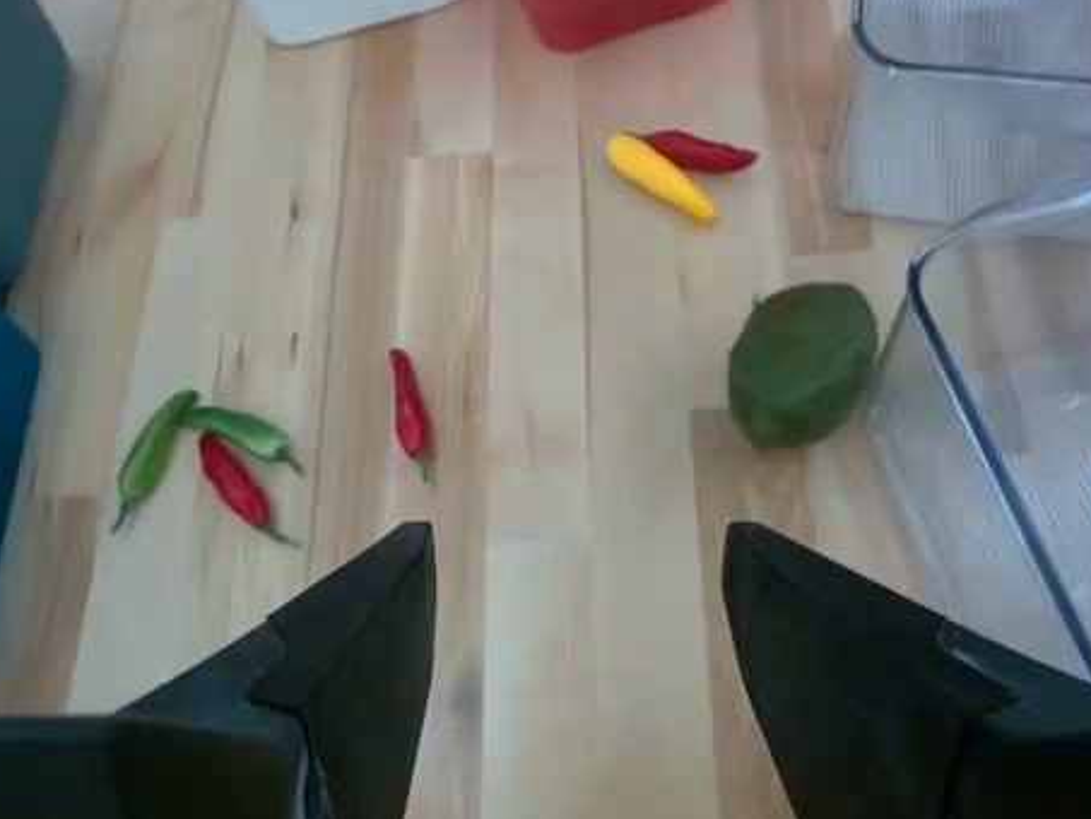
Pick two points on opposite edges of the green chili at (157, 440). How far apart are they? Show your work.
Actual span ≈ 7.0 cm
Endpoints: (112, 531), (182, 391)
Span in the image = √((182 - 112)² + (531 - 391)²) = 157 px
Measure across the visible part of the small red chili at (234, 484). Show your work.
Actual span ≈ 5.9 cm
Endpoints: (200, 436), (275, 540)
Span in the image = √((275 - 200)² + (540 - 436)²) = 128 px
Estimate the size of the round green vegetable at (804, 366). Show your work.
Actual span ≈ 5.3 cm
Endpoints: (728, 366), (873, 366)
Span in the image = 873 - 728 = 145 px
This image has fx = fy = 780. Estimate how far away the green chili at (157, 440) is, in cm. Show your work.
Distance = focal length · actual span / span in the image = 780 · 7.0 / 157 = 34.8 cm
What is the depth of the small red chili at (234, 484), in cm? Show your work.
Distance = focal length · actual span / span in the image = 780 · 5.9 / 128 = 36.0 cm
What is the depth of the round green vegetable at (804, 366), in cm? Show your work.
Distance = focal length · actual span / span in the image = 780 · 5.3 / 145 = 28.5 cm
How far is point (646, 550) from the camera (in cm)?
32.0
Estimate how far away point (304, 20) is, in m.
0.426
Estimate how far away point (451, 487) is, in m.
0.338
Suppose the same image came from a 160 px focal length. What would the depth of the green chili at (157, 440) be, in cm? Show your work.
Distance = focal length · actual span / span in the image = 160 · 7.0 / 157 = 7.1 cm
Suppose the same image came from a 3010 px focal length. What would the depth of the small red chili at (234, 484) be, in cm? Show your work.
Distance = focal length · actual span / span in the image = 3010 · 5.9 / 128 = 138.7 cm
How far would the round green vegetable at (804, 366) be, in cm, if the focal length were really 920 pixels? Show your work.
Distance = focal length · actual span / span in the image = 920 · 5.3 / 145 = 33.6 cm
